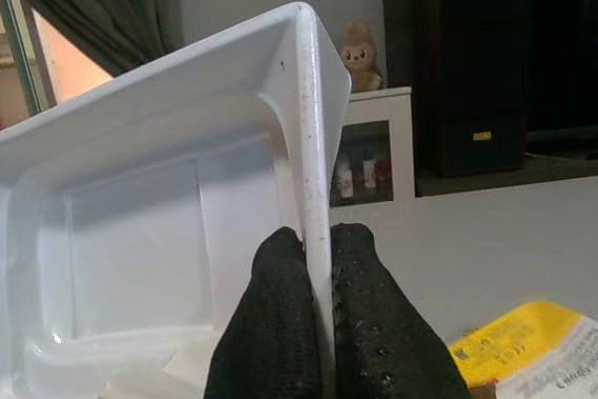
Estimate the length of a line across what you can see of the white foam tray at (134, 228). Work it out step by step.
True span ≈ 9.3 cm
Edges: (82, 95), (180, 347)
Span in the image = √((180 - 82)² + (347 - 95)²) = 270 px
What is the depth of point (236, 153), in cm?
15.2
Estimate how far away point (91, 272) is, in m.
0.19
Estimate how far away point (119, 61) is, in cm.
132.1
